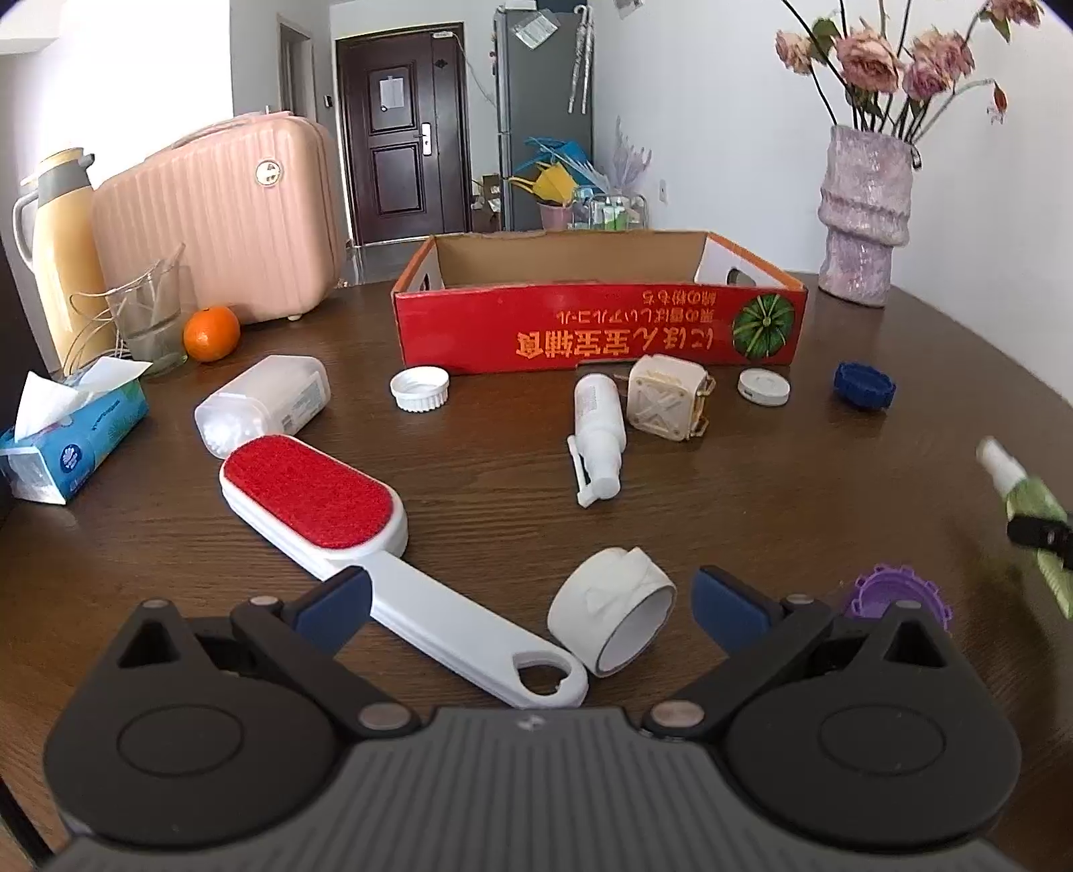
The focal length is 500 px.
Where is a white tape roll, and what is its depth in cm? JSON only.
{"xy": [610, 620], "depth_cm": 15.4}
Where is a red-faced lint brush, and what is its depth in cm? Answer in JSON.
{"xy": [314, 500], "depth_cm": 22.1}
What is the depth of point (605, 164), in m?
2.422
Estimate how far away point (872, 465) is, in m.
0.274
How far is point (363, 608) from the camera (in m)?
0.125
